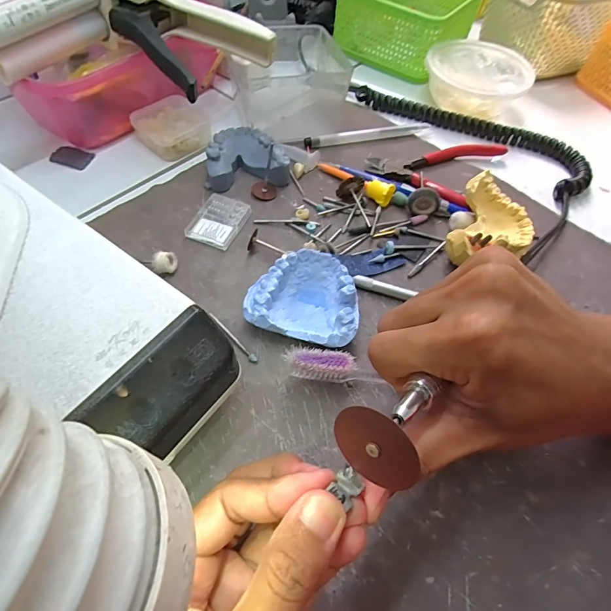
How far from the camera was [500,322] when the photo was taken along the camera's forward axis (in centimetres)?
14.2

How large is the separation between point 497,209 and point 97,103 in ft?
1.111

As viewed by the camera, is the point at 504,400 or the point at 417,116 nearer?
the point at 504,400

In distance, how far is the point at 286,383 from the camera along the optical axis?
0.234 meters

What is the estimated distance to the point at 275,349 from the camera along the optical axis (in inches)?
9.69

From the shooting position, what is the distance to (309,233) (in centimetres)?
29.9

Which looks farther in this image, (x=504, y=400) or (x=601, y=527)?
(x=601, y=527)

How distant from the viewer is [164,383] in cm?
16.9

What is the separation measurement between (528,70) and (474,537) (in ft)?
1.364

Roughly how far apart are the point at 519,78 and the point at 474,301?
13.55 inches

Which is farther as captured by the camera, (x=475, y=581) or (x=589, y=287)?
(x=589, y=287)

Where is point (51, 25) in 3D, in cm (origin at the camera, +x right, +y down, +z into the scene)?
(-18.0, -19.8, 27.8)

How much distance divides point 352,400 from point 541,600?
0.126 m

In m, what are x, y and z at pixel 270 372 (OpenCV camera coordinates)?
(-0.021, 0.041, 0.238)

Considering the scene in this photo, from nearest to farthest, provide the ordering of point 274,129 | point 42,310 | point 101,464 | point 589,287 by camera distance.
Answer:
point 101,464 → point 42,310 → point 589,287 → point 274,129

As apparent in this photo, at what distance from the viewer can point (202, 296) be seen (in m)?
0.264

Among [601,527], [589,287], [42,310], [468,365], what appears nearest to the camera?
[468,365]

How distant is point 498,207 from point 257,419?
233mm

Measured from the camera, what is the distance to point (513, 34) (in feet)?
1.409

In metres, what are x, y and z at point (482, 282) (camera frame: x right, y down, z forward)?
(0.069, -0.009, 0.153)

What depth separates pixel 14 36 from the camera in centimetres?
25.8

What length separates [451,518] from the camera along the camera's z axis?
201 millimetres

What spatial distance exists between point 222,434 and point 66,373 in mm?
88
